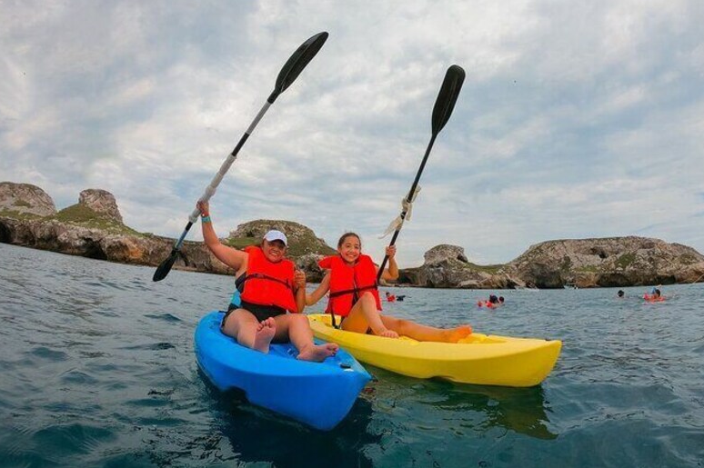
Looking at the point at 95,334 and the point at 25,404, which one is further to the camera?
the point at 95,334

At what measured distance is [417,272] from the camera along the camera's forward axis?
66913 millimetres

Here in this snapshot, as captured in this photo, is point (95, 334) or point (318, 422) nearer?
point (318, 422)

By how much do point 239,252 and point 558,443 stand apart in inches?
156

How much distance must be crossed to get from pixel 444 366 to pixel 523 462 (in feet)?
6.43

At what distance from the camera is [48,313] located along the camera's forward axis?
24.3 ft

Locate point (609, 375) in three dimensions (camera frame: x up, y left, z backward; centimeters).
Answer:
(-189, -344, -548)

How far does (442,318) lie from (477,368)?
1062 centimetres

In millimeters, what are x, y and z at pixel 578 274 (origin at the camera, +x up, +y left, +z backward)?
(-6292, -34619, -63024)

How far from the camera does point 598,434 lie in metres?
3.48

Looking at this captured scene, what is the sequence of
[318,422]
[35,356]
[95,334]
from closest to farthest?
[318,422]
[35,356]
[95,334]

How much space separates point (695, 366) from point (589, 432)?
11.8 ft

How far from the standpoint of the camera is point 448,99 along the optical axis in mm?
8253

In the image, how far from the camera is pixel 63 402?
3.60 m

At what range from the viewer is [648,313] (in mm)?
14895

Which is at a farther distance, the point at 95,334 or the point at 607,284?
the point at 607,284

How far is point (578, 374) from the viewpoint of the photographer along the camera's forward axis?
5.59 m

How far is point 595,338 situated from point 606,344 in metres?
0.96

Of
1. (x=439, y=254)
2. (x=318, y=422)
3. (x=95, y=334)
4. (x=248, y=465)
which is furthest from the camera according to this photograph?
(x=439, y=254)

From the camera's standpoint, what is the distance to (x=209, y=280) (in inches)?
1328

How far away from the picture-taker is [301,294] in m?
5.58

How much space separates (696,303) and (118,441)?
22.9 m

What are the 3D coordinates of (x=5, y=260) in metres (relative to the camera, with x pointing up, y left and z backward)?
(-1.19, 15.47, -18.60)
